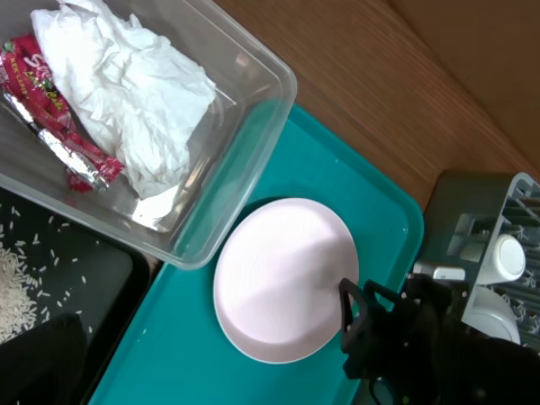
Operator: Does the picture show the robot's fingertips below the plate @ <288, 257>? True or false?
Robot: true
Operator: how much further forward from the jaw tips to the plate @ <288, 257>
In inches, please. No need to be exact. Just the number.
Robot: 11
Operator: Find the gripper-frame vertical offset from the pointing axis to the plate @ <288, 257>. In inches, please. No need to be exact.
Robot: 7 down
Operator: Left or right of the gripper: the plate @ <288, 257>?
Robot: right
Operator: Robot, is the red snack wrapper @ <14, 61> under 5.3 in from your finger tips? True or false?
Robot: false
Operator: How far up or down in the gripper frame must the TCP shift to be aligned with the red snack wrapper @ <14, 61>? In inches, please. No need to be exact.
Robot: 2 up
